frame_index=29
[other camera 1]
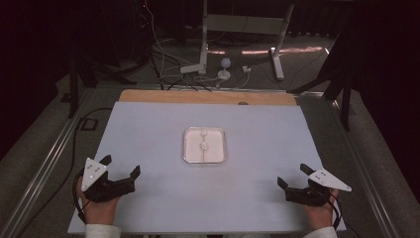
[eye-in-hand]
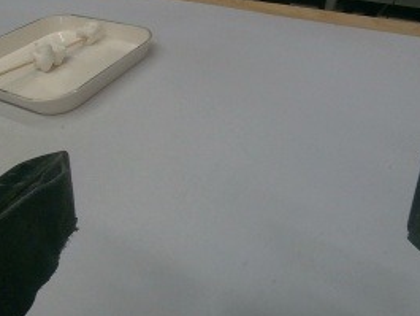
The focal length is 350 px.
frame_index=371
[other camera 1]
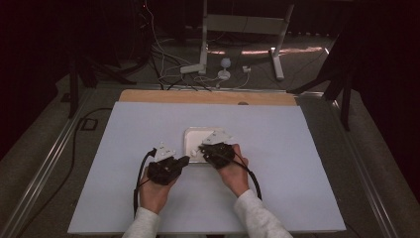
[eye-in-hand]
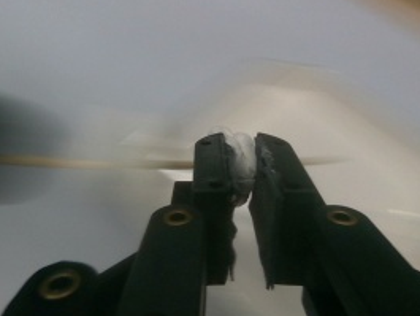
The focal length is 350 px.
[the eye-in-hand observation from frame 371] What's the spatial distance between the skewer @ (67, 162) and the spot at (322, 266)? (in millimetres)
They're about 169 millimetres apart.
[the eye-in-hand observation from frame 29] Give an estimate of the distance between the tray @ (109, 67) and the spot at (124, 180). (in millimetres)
Close to 119 millimetres.
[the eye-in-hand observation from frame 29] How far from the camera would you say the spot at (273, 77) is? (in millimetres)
It's 308 millimetres away.
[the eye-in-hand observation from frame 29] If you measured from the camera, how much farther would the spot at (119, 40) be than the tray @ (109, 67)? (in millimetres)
The gap is 77 millimetres.
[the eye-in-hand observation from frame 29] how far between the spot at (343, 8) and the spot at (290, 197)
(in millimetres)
1727 millimetres or so.
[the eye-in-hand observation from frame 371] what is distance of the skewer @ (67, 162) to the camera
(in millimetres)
Roughly 201 millimetres from the viewpoint.
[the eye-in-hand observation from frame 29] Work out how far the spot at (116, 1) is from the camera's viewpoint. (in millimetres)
Somewhere near 477 millimetres.
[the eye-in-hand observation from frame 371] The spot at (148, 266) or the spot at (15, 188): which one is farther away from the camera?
That's the spot at (15, 188).
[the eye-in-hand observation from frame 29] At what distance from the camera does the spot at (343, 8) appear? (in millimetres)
Depth: 1644 millimetres.
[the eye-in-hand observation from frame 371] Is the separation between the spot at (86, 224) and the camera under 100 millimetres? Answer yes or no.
No
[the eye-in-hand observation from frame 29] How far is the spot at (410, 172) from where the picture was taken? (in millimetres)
Looks like 218 millimetres.
